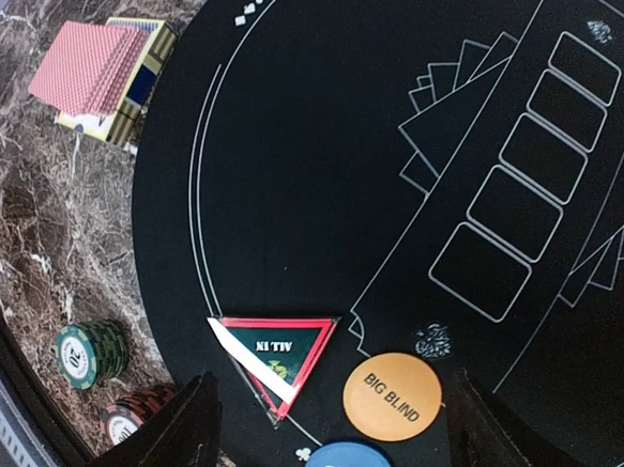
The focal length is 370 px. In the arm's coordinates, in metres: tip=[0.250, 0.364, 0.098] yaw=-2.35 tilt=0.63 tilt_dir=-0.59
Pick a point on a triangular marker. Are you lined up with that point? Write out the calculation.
Triangular marker: pixel (279, 352)
Where the gripper would land if lowered straight down: (358, 343)
Offset right in the image: about -0.040 m
Offset up in the image: about -0.006 m
Image right, in the arm's axes = (cos(yaw), sin(yaw)) = (cos(-2.35), sin(-2.35)) = (-0.703, -0.711)
Image up, in the arm's axes = (-sin(yaw), cos(yaw)) = (0.711, -0.703)
Move = offset right * image right + offset up * image up = -0.040 * (-0.703, -0.711) + (-0.006) * (0.711, -0.703) = (0.024, 0.033) m
Target = tip + move = (0.250, 0.364) + (0.024, 0.033) = (0.274, 0.397) m
Length of the move = sqrt(0.024^2 + 0.033^2) = 0.041 m
Lined up (within 0.02 m)? 0.041 >= 0.02, so no
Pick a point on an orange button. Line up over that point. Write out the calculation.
Orange button: pixel (393, 391)
Where the gripper would land if lowered straight down: (358, 343)
Offset right in the image: about 0.018 m
Offset up in the image: about -0.026 m
Image right, in the arm's axes = (cos(yaw), sin(yaw)) = (cos(-2.35), sin(-2.35)) = (-0.703, -0.711)
Image up, in the arm's axes = (-sin(yaw), cos(yaw)) = (0.711, -0.703)
Move = offset right * image right + offset up * image up = 0.018 * (-0.703, -0.711) + (-0.026) * (0.711, -0.703) = (-0.031, 0.005) m
Target = tip + move = (0.250, 0.364) + (-0.031, 0.005) = (0.219, 0.369) m
Length of the move = sqrt((-0.031)^2 + 0.005^2) = 0.031 m
Lined up before the move (within 0.02 m)? 0.031 >= 0.02, so no
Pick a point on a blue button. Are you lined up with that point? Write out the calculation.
Blue button: pixel (338, 453)
Where the gripper would land if lowered straight down: (358, 343)
Offset right in the image: about -0.010 m
Offset up in the image: about -0.064 m
Image right, in the arm's axes = (cos(yaw), sin(yaw)) = (cos(-2.35), sin(-2.35)) = (-0.703, -0.711)
Image up, in the arm's axes = (-sin(yaw), cos(yaw)) = (0.711, -0.703)
Move = offset right * image right + offset up * image up = -0.010 * (-0.703, -0.711) + (-0.064) * (0.711, -0.703) = (-0.038, 0.052) m
Target = tip + move = (0.250, 0.364) + (-0.038, 0.052) = (0.212, 0.416) m
Length of the move = sqrt((-0.038)^2 + 0.052^2) = 0.064 m
Lined up (within 0.02 m)? 0.064 >= 0.02, so no
